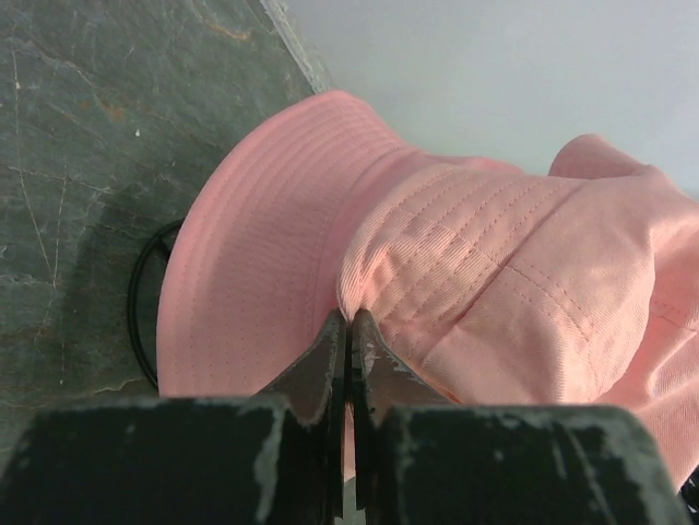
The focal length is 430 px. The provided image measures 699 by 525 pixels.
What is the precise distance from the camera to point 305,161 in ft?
0.679

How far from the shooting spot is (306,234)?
0.182 m

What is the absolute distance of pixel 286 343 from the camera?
16.6 centimetres

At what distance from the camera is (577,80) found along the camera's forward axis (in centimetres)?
53.9

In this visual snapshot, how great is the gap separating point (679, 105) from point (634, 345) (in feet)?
1.925

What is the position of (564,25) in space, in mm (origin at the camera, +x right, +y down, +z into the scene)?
(238, -269, 481)

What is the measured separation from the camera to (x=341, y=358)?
0.102m

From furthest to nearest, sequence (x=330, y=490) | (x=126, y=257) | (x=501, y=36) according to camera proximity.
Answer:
(x=501, y=36) > (x=126, y=257) > (x=330, y=490)

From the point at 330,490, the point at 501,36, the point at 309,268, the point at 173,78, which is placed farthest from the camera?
the point at 501,36

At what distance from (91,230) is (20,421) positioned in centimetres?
10.6

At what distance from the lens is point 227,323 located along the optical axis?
17.7 cm

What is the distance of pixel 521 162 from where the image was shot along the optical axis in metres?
0.673

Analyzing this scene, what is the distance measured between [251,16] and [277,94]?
0.265 ft

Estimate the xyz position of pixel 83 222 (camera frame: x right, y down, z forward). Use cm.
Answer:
(-15.7, -2.2, 24.3)

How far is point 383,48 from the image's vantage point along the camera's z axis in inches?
20.35

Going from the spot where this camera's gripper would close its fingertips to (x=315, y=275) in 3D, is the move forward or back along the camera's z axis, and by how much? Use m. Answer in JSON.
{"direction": "forward", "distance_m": 0.021}

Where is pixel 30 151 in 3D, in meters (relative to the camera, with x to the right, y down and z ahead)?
(-0.172, -0.058, 0.223)

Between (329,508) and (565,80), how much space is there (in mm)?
608

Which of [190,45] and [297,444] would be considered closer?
[297,444]

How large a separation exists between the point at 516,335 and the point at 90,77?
0.286 meters

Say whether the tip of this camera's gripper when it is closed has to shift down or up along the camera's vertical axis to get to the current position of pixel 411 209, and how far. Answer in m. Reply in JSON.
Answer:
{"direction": "up", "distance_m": 0.037}

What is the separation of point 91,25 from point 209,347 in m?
0.234

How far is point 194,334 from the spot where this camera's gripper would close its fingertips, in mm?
70

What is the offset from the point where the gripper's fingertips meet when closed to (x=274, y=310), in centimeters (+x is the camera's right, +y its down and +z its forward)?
(-3.1, 0.0, 2.4)

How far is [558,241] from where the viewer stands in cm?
14.3

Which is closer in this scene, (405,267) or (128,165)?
(405,267)

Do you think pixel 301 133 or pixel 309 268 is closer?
pixel 309 268
